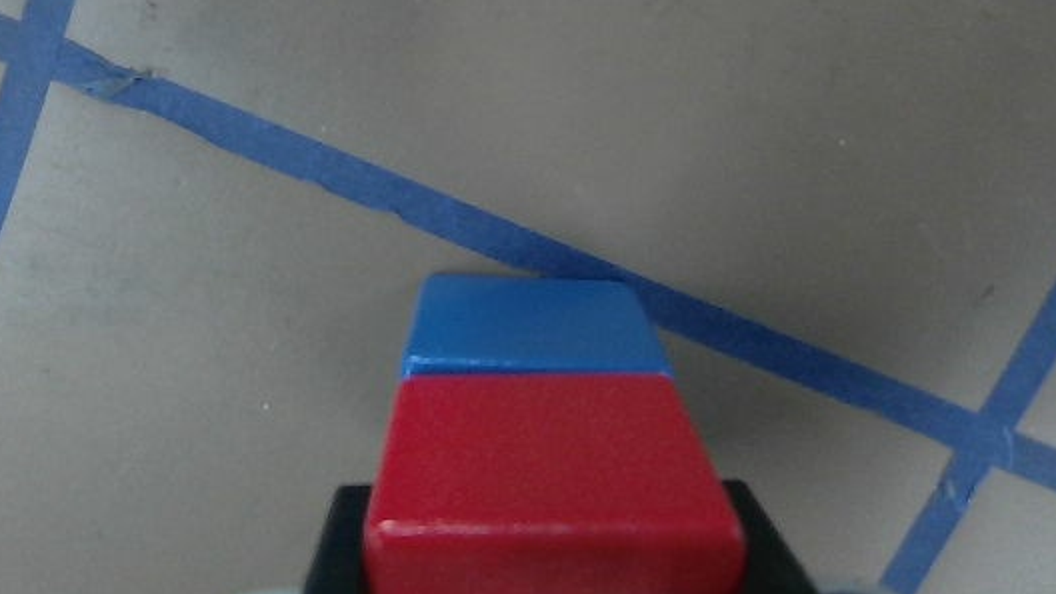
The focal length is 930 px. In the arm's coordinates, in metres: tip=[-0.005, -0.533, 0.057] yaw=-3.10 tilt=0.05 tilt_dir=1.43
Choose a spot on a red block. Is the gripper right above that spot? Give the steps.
Red block: pixel (553, 533)
Where the gripper would land: (539, 535)
Gap right in the image ~ 0.000 m
Gap up in the image ~ 0.020 m
Image right, in the arm's axes = (cos(yaw), sin(yaw)) = (cos(-3.10), sin(-3.10)) = (-0.999, -0.042)
Image up, in the arm's axes = (-sin(yaw), cos(yaw)) = (0.042, -0.999)
Move = gap right * image right + gap up * image up = 0.000 * (-0.999, -0.042) + 0.020 * (0.042, -0.999) = (0.001, -0.020) m
New position = tip + move = (-0.005, -0.533) + (0.001, -0.020) = (-0.004, -0.553) m
Distance to move = sqrt(0.001**2 + (-0.020)**2) = 0.02002 m
Lined up (within 0.02 m)? 0.02002 >= 0.02, so no
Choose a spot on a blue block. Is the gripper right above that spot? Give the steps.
Blue block: pixel (477, 327)
Where the gripper would land: (539, 535)
Gap right in the image ~ -0.011 m
Gap up in the image ~ 0.030 m
Image right, in the arm's axes = (cos(yaw), sin(yaw)) = (cos(-3.10), sin(-3.10)) = (-0.999, -0.042)
Image up, in the arm's axes = (-sin(yaw), cos(yaw)) = (0.042, -0.999)
Move = gap right * image right + gap up * image up = -0.011 * (-0.999, -0.042) + 0.030 * (0.042, -0.999) = (0.012, -0.030) m
New position = tip + move = (-0.005, -0.533) + (0.012, -0.030) = (0.007, -0.563) m
Distance to move = sqrt(0.012**2 + (-0.030)**2) = 0.032 m
Lined up (within 0.02 m)? 0.032 >= 0.02, so no
